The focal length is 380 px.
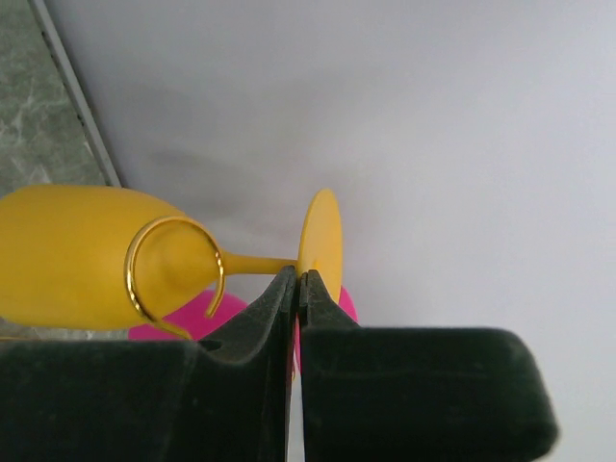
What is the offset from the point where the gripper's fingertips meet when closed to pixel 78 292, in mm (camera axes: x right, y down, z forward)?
(-106, 12, 23)

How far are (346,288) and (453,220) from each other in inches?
5.09

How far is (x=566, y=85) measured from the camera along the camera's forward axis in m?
0.245

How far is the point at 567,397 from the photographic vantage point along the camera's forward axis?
0.312 metres

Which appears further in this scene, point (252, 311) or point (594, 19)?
point (594, 19)

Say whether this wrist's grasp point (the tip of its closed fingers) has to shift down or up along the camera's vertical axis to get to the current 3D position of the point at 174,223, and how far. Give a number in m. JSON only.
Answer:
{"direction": "up", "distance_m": 0.019}

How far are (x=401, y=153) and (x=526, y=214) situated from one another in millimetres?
106

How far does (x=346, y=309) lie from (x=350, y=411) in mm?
237

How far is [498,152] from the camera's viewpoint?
0.277m

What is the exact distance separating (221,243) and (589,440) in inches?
15.81

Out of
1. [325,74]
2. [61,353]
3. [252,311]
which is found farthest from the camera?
[325,74]

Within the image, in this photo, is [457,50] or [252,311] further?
[457,50]

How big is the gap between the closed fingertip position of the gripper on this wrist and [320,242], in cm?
2.9

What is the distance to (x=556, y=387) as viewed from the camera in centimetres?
31.5

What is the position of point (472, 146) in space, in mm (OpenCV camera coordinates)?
(118, -61, 284)

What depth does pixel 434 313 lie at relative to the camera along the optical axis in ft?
1.135

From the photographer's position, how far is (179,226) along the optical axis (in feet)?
0.627

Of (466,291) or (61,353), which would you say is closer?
(61,353)

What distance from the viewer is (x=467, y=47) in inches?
10.38

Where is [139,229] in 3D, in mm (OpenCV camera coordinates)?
(-84, 1, 181)

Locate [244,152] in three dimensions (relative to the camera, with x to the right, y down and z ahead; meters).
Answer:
(-0.072, -0.078, 0.389)

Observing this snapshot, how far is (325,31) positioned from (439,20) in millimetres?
91

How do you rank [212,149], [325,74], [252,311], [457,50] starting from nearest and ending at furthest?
1. [252,311]
2. [457,50]
3. [325,74]
4. [212,149]

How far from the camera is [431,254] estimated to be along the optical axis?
0.329 metres

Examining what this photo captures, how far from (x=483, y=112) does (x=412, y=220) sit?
0.335 ft

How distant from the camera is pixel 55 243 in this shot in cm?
17.3

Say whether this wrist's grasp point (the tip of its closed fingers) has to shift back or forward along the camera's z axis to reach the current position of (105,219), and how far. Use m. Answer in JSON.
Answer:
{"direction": "forward", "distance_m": 0.030}
